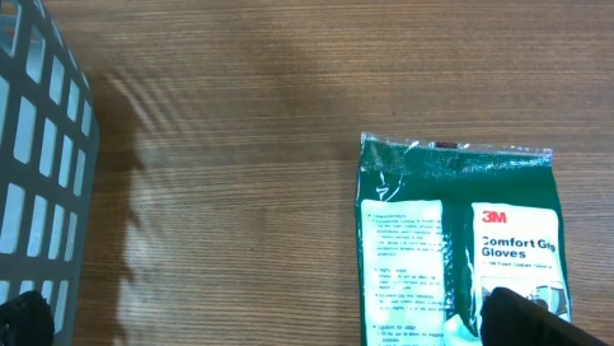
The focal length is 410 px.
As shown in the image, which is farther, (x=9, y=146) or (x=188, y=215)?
(x=188, y=215)

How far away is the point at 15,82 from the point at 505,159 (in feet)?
0.974

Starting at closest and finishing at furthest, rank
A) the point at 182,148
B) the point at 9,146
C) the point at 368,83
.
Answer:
the point at 9,146 → the point at 182,148 → the point at 368,83

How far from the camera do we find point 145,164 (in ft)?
0.926

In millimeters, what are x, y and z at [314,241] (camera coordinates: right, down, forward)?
(4, 46, 279)

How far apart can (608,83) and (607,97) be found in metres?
0.012

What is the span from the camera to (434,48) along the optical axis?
0.326 meters

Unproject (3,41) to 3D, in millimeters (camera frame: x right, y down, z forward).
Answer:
(-119, -52, 150)

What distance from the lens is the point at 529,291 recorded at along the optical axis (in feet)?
0.879

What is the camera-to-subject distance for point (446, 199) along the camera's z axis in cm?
28.2

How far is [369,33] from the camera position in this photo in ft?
1.066

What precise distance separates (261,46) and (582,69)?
246 millimetres

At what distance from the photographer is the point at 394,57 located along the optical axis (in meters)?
0.321

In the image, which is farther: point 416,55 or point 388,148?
point 416,55

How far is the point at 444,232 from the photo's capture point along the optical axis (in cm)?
27.4

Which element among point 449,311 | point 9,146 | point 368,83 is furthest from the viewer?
point 368,83

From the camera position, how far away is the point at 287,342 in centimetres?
26.1

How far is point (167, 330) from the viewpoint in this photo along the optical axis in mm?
256

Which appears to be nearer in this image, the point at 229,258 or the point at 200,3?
the point at 229,258

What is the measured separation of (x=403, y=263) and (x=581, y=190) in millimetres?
144

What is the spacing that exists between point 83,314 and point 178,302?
0.062 metres

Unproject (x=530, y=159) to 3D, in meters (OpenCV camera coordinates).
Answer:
(0.157, -0.010, 0.305)

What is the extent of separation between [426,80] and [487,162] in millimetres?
74
